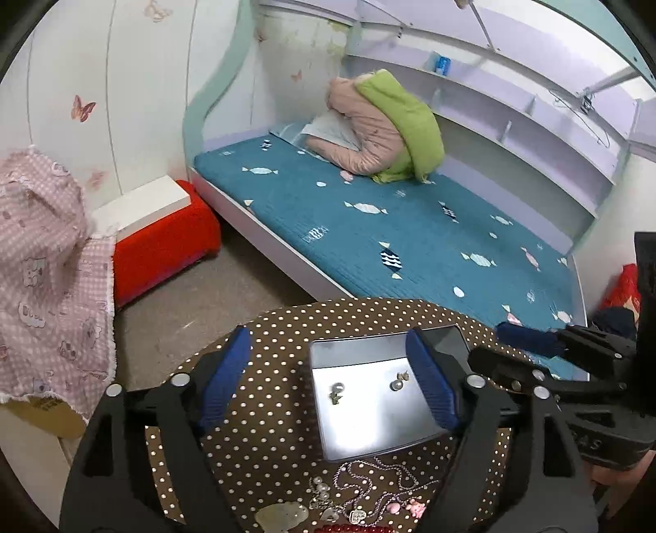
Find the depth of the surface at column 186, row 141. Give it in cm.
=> 100.2 centimeters.
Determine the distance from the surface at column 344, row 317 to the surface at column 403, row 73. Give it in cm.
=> Approximately 163.1 centimeters.
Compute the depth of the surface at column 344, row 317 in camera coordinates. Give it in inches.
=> Maybe 11.1 inches.
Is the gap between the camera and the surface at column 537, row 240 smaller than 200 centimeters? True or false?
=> true
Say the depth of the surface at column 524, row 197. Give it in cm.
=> Approximately 112.9 centimeters.
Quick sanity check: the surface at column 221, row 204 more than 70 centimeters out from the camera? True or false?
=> true
